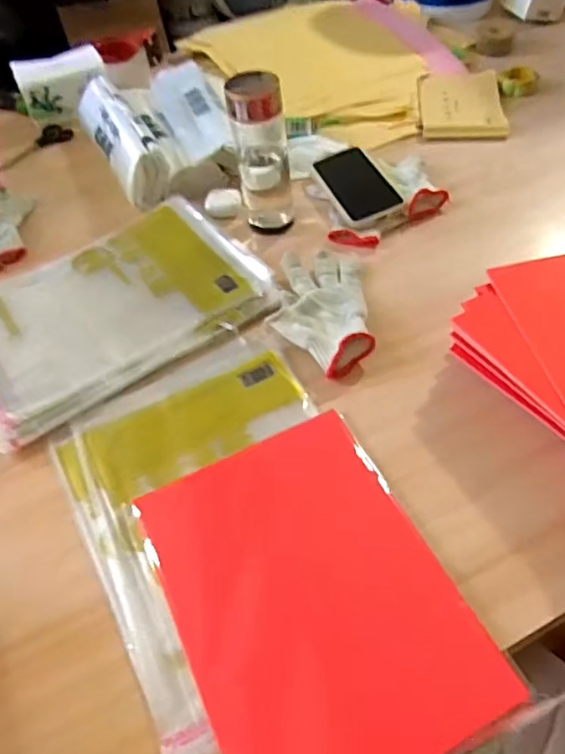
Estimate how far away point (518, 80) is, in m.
1.006
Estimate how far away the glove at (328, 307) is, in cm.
67.6
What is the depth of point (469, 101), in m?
0.960
